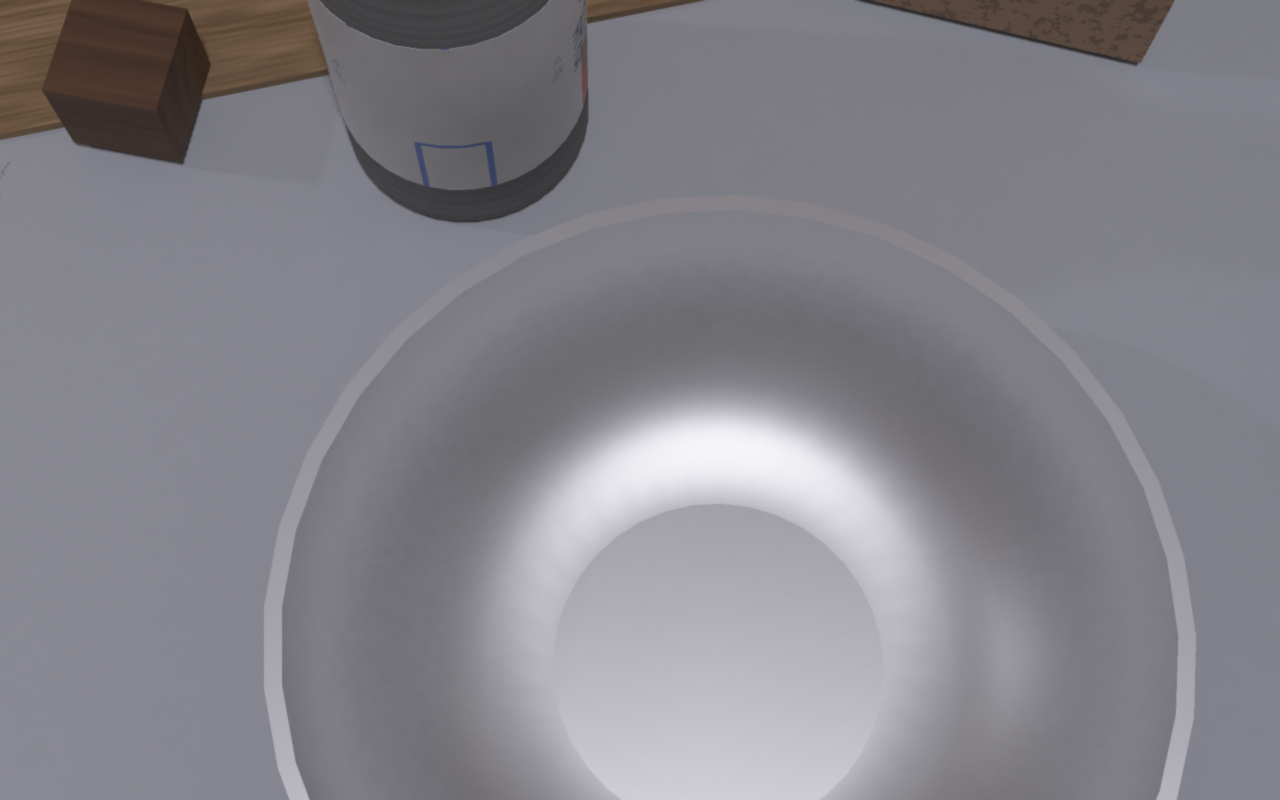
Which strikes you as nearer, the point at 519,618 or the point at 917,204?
the point at 519,618

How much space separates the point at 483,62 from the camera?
32.5 centimetres

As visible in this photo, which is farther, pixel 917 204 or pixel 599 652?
pixel 917 204

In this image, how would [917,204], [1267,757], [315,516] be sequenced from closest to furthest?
[315,516] → [1267,757] → [917,204]

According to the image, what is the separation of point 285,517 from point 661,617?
7.7 centimetres

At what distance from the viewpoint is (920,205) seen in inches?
15.37

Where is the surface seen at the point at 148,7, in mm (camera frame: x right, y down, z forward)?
(-97, -78, 374)

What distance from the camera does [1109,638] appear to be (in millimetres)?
337

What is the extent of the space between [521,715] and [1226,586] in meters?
0.14

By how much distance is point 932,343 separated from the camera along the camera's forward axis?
0.35 meters

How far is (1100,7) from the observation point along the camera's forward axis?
383mm

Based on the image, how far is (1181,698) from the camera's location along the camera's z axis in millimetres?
315

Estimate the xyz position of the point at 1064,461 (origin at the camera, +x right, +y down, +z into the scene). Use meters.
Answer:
(0.077, 0.011, 0.345)

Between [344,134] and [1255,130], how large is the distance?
0.19 meters

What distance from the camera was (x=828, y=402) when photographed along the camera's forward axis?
1.199 ft

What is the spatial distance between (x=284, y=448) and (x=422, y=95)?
81mm

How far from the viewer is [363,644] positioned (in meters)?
0.34
